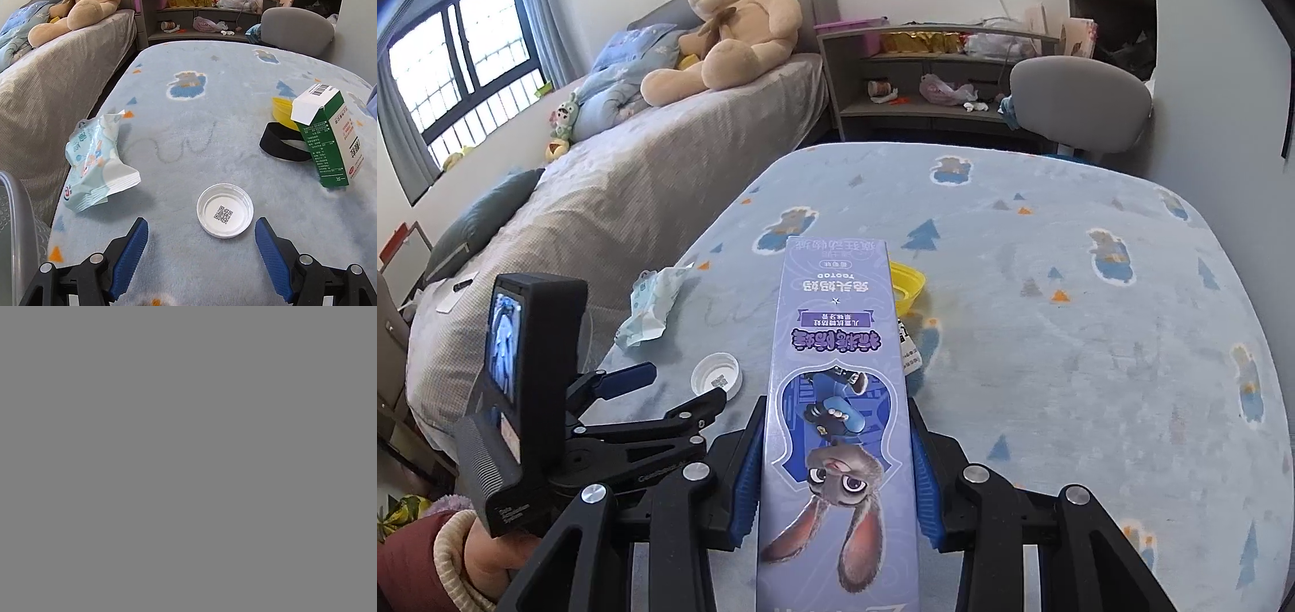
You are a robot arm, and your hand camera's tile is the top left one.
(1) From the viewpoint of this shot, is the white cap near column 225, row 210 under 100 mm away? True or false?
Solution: false
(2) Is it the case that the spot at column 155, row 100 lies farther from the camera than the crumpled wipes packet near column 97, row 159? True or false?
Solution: true
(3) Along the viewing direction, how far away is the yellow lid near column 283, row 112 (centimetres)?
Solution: The camera is 16.6 cm from the yellow lid near column 283, row 112.
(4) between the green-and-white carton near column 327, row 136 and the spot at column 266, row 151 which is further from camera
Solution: Farther: the spot at column 266, row 151
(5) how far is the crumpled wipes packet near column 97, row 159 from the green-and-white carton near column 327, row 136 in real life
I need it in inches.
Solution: About 6.9 in, straight-line.
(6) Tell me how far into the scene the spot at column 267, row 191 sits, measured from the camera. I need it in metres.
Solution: Estimated at 0.142 m.
